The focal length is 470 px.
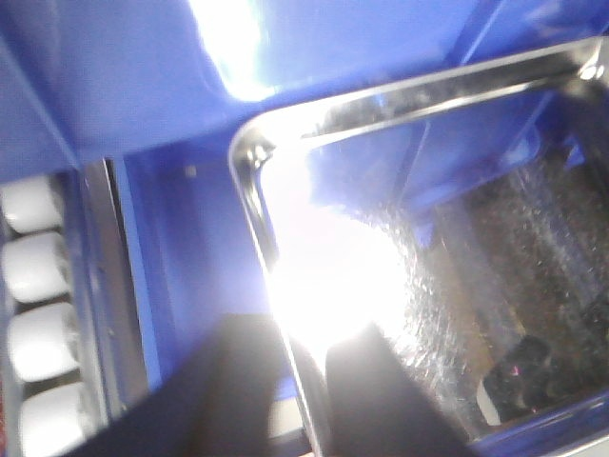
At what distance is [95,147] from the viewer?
23.3cm

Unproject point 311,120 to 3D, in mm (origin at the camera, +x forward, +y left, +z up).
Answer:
(276, -11, 51)

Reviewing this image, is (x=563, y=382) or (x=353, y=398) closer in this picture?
(x=353, y=398)

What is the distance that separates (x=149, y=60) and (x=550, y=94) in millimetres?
247

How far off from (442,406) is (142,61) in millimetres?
216

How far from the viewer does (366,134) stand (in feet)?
0.945

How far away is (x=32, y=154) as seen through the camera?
0.220 meters

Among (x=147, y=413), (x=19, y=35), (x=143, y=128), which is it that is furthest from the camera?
(x=143, y=128)

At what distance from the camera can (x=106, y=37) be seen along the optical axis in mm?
198

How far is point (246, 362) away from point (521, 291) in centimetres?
20.9

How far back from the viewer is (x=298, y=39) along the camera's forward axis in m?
0.248

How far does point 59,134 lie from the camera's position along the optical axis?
0.217 metres

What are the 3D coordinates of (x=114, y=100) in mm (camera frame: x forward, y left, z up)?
(222, 84, 50)

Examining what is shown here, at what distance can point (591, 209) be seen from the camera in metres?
0.277

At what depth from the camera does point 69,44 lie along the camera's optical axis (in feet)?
0.635

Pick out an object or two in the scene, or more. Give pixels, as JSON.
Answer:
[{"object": "tray", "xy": [447, 239]}]

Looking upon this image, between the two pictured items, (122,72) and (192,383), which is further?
(122,72)

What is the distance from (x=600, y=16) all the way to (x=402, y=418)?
31.9cm
